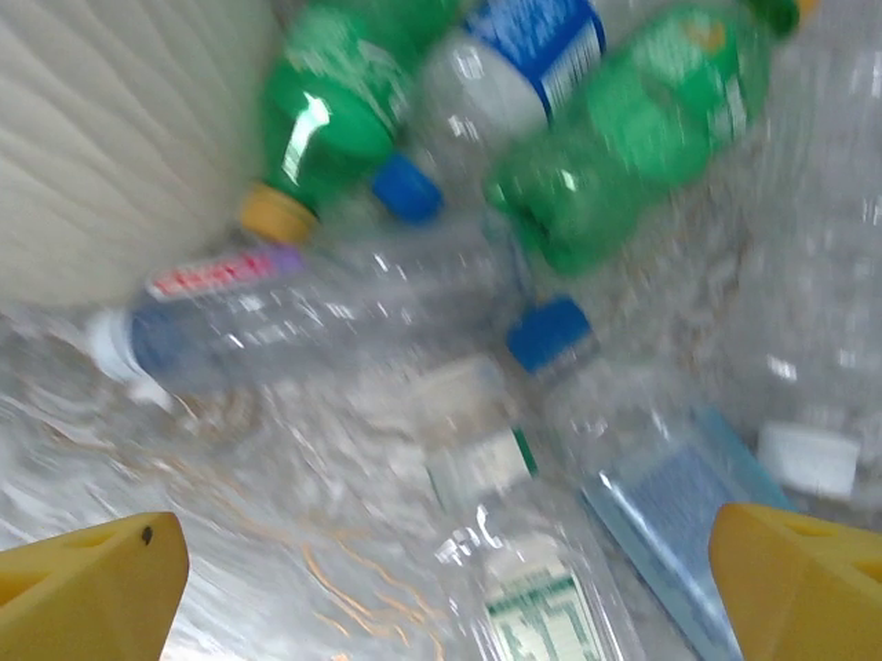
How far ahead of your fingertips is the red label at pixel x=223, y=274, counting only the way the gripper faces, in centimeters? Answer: about 12.9 centimeters
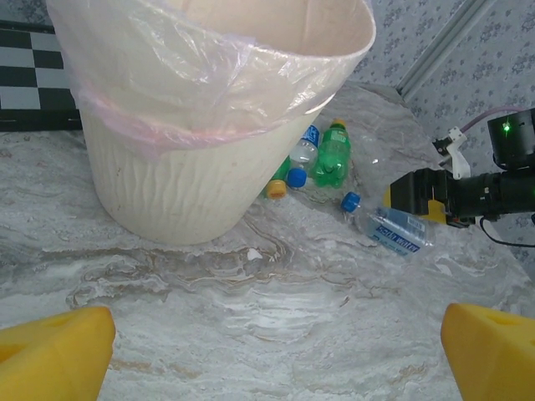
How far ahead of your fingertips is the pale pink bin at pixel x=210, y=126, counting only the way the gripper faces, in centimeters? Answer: about 16.2 centimeters
